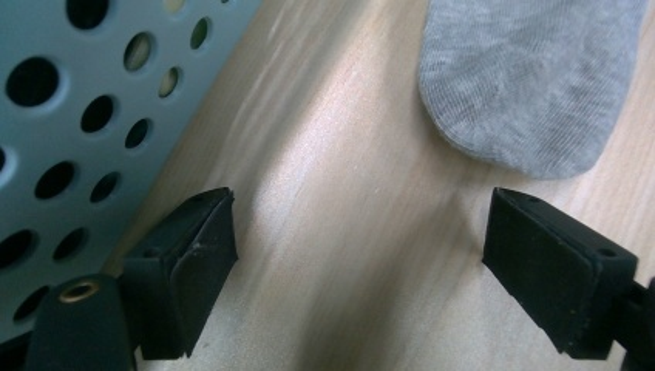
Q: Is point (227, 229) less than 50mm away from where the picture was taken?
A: No
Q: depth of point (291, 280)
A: 102mm, roughly.
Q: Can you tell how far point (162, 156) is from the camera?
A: Estimated at 102mm.
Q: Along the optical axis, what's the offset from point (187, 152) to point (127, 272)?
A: That's about -45mm.
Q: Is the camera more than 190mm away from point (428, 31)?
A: No
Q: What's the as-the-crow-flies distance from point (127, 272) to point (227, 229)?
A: Approximately 27mm.
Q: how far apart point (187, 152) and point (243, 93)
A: About 26mm.
